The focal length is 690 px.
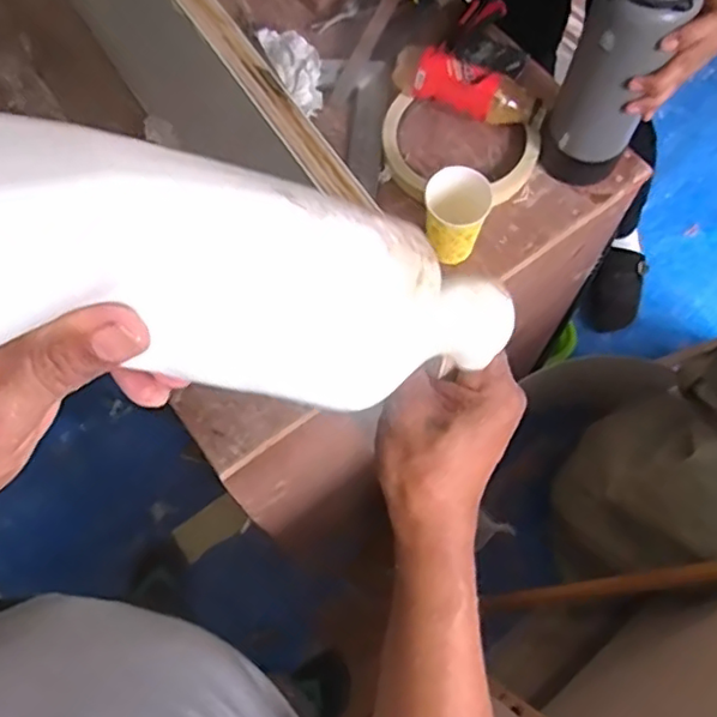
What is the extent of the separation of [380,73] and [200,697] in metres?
0.72

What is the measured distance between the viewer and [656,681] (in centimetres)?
89.3

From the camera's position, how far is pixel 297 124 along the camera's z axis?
15.49 inches

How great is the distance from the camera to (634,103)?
0.67m

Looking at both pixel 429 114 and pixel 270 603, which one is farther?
pixel 270 603

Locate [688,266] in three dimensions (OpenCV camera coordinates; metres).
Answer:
(0.794, -0.221, 1.656)

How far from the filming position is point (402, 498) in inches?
14.05

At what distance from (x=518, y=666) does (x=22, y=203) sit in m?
1.35

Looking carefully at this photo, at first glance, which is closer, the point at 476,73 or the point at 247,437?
the point at 247,437

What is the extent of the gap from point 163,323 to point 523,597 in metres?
1.00

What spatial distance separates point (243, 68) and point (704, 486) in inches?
32.37

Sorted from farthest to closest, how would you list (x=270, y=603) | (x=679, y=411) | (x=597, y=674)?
(x=270, y=603), (x=597, y=674), (x=679, y=411)

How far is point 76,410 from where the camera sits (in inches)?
60.95

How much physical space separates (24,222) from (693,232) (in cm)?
178.5

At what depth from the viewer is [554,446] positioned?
140.1 centimetres

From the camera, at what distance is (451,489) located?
0.36m

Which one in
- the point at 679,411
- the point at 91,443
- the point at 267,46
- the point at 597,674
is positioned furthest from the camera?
the point at 91,443

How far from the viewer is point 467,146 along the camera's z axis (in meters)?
0.82

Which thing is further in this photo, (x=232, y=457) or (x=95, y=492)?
(x=95, y=492)

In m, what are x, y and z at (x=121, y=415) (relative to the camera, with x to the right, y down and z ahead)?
(-0.528, 0.127, 1.536)

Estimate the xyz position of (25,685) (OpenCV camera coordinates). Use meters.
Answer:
(-0.145, 0.143, 0.301)

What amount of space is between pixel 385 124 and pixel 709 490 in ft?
2.10

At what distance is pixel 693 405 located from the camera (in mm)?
986
